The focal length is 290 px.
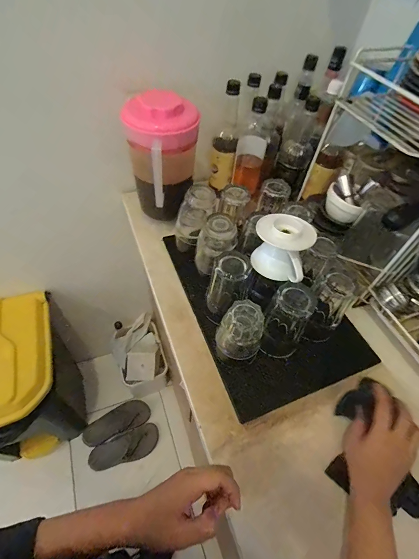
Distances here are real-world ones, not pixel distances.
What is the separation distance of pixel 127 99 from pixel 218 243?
11.75 inches

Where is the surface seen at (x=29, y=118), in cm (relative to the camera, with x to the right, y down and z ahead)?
(-20.7, -18.6, 33.4)

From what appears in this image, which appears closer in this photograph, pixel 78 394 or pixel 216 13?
pixel 216 13

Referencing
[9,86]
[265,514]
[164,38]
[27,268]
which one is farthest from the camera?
[27,268]

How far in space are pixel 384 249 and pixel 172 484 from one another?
559mm

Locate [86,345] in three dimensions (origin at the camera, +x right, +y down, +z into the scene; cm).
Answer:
(-57.3, 30.7, 135.2)

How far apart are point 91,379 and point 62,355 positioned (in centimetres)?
16.8

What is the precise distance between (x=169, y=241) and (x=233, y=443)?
1.477ft

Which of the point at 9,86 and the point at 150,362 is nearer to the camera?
the point at 9,86

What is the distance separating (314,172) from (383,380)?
19.76 inches

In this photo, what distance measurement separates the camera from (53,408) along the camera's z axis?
47.50 inches

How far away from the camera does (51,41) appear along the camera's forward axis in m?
0.302

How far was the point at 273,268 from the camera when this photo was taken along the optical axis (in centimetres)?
49.4

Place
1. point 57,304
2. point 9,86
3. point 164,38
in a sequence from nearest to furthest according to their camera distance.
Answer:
1. point 9,86
2. point 164,38
3. point 57,304

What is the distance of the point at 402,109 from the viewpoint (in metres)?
0.502

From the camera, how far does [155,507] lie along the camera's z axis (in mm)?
311

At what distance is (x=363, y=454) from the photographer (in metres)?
0.402

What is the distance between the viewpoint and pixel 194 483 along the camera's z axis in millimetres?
317

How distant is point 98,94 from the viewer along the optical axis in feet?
1.448

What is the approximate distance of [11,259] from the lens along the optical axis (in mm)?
1037

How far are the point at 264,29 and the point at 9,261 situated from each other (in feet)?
3.436

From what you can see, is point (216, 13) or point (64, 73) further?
point (216, 13)

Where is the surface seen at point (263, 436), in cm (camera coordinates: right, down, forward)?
(8.4, 24.6, 45.2)
